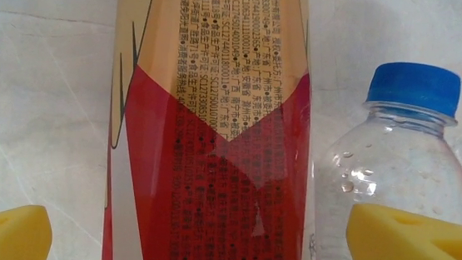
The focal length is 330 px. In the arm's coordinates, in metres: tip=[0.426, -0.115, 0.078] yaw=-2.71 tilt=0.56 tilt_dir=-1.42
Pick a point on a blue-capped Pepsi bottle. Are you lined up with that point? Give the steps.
Blue-capped Pepsi bottle: at (400, 148)
Going straight down, the gripper lands at: (198, 222)
Offset right in the picture: about 0.076 m
Offset up in the picture: about 0.018 m
Picture right, in the arm's axes = (cos(yaw), sin(yaw)) = (cos(-2.71), sin(-2.71)) = (-0.908, -0.418)
Picture up, in the arm's axes = (-sin(yaw), cos(yaw)) = (0.418, -0.908)
Move = offset right * picture right + offset up * picture up = 0.076 * (-0.908, -0.418) + 0.018 * (0.418, -0.908) = (-0.061, -0.048) m
Target = tip + move = (0.426, -0.115) + (-0.061, -0.048) = (0.365, -0.163) m
Length of the move = sqrt((-0.061)^2 + (-0.048)^2) = 0.078 m
Lined up (within 0.02 m)? 0.078 >= 0.02, so no
